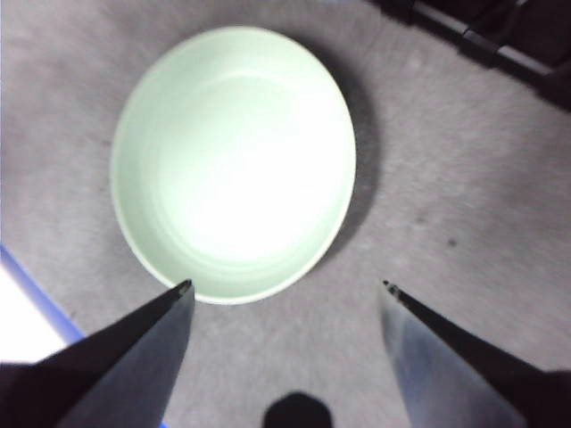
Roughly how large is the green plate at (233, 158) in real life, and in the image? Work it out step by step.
Real size ≈ 20.1 cm
Edges: (232, 27), (232, 303)
Size in the image = 303 - 27 = 276 px
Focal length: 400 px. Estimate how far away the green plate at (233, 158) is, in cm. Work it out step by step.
Distance from the camera = focal length · real size / size in the image = 400 · 20.1 / 276 = 29.1 cm
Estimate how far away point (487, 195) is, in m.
0.26
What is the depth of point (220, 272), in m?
0.32
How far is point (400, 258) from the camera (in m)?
0.27
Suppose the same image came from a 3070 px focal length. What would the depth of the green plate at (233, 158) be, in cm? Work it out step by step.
Distance from the camera = focal length · real size / size in the image = 3070 · 20.1 / 276 = 223.6 cm
